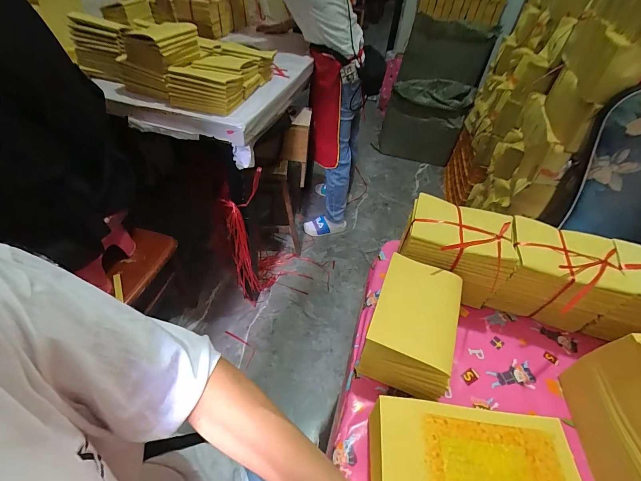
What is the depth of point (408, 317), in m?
0.44
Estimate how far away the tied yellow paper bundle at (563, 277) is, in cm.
55.9
